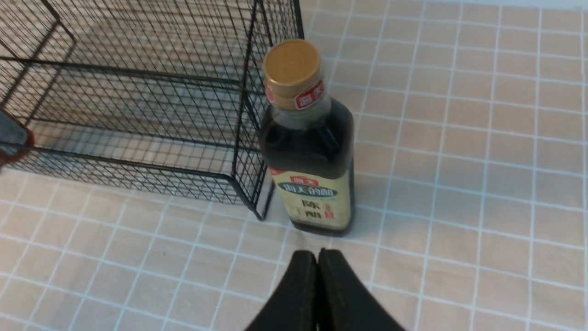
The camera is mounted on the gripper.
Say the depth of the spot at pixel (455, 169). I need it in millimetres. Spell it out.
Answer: four hundred fifty-four millimetres
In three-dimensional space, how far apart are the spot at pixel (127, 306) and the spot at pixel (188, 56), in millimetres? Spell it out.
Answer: three hundred twenty-eight millimetres
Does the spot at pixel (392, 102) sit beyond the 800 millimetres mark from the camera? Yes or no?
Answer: no
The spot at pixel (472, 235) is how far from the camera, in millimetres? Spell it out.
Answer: four hundred twenty-two millimetres
